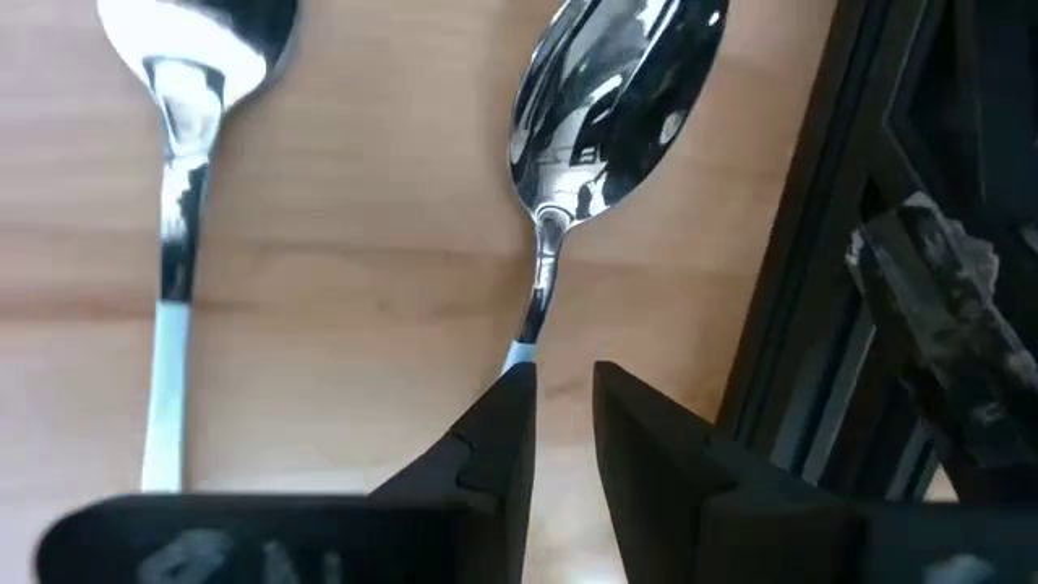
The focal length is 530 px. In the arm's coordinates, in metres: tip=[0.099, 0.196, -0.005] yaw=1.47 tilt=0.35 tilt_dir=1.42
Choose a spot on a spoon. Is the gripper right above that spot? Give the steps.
Spoon: pixel (625, 51)
Spot straight below the gripper: (552, 364)
Offset right in the picture ≈ 0.009 m
Offset up in the picture ≈ 0.063 m
Picture right, in the arm's axes = (cos(yaw), sin(yaw)) = (cos(1.47), sin(1.47)) = (0.101, 0.995)
Picture up, in the arm's axes = (-sin(yaw), cos(yaw)) = (-0.995, 0.101)
Move = offset right * picture right + offset up * picture up = 0.009 * (0.101, 0.995) + 0.063 * (-0.995, 0.101) = (-0.062, 0.015) m
New position = tip + move = (0.099, 0.196) + (-0.062, 0.015) = (0.037, 0.211) m
Length of the move = sqrt((-0.062)^2 + 0.015^2) = 0.064 m
Lined up (within 0.02 m)? 0.064 >= 0.02, so no
